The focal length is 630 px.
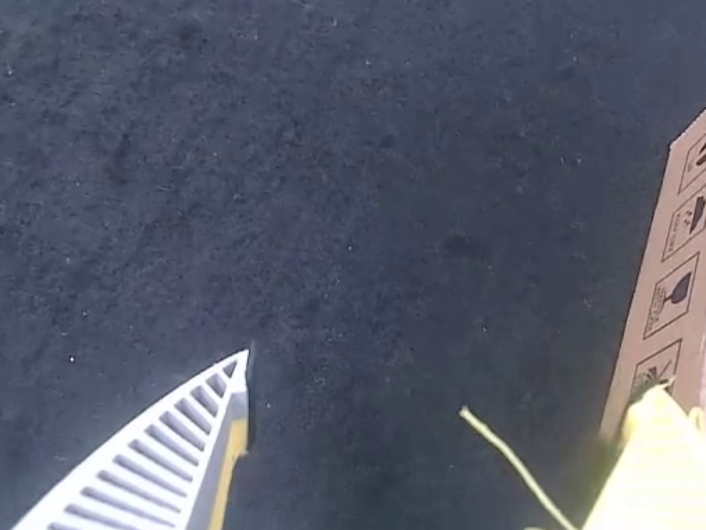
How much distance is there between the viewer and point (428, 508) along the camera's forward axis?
0.184 m

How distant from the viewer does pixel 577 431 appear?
20.3 centimetres

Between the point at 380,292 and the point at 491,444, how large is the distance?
5.9 centimetres

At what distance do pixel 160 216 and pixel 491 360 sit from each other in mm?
120

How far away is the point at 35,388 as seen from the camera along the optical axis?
17.8 cm

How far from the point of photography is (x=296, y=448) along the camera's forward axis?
185mm

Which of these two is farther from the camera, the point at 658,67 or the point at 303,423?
the point at 658,67

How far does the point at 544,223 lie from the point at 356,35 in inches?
4.27

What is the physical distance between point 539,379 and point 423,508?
0.058m

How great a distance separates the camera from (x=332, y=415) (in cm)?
19.1

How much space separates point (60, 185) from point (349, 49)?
0.125 m

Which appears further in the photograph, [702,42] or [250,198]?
[702,42]

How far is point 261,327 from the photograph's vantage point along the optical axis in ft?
0.654

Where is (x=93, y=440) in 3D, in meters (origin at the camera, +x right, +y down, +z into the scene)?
(-0.073, 0.050, 0.176)

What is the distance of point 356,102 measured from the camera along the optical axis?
24.8cm

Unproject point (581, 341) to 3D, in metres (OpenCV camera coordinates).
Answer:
(0.077, 0.026, 0.218)

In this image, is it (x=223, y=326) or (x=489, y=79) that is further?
(x=489, y=79)

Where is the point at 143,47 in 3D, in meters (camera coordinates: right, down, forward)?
(-0.079, -0.082, 0.238)

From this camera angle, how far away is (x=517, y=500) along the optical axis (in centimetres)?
18.9

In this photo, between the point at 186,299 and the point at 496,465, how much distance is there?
10.8 centimetres

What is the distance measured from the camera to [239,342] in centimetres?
19.6
